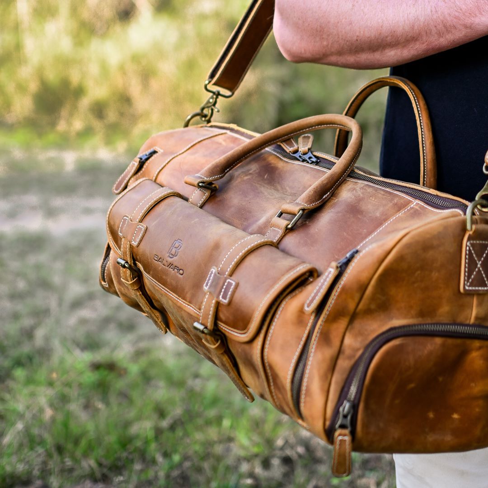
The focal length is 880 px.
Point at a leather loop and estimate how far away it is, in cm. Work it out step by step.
Pixel: (284, 134)
Edge pixels: (186, 178), (360, 148)
Size in pixels = √((360 − 186)² + (178 − 148)²) = 177 px
Actual size ≈ 18.4 cm
Depth = focal length × actual size / size in pixels = 880 × 18.4 / 177 = 91.5 cm
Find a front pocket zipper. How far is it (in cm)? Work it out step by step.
Pixel: (309, 340)
Edge pixels: (296, 411), (354, 249)
Size in pixels = √((354 − 296)² + (411 − 249)²) = 172 px
Actual size ≈ 15.3 cm
Depth = focal length × actual size / size in pixels = 880 × 15.3 / 172 = 78.3 cm
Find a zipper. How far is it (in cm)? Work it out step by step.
Pixel: (367, 178)
Edge pixels: (235, 131), (465, 209)
Size in pixels = √((465 − 235)² + (209 − 131)²) = 243 px
Actual size ≈ 23.2 cm
Depth = focal length × actual size / size in pixels = 880 × 23.2 / 243 = 84.0 cm
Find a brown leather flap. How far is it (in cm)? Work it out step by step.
Pixel: (204, 260)
Edge pixels: (113, 206), (275, 301)
Size in pixels = √((275 − 113)² + (301 − 206)²) = 188 px
Actual size ≈ 18.5 cm
Depth = focal length × actual size / size in pixels = 880 × 18.5 / 188 = 86.6 cm
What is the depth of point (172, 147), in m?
1.09
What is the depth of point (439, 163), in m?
0.88
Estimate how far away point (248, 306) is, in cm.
80.9
